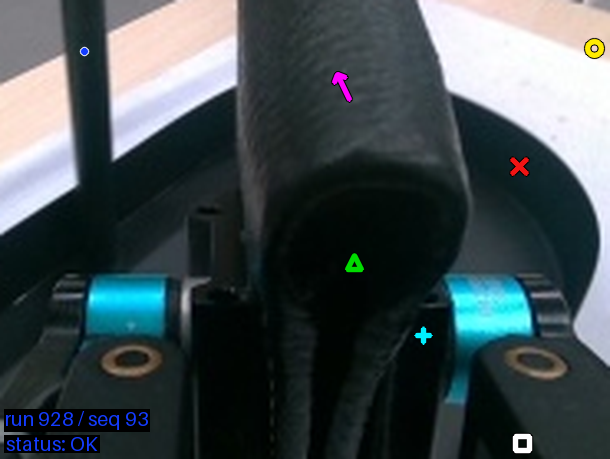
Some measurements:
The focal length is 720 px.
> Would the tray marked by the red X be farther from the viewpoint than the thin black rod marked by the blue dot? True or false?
true
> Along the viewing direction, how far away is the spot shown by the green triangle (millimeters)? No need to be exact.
70
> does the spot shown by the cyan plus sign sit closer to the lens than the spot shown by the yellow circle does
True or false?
true
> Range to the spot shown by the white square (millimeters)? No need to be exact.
67
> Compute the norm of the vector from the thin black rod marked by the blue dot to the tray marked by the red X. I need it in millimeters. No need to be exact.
178
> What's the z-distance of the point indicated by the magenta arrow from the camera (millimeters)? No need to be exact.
72
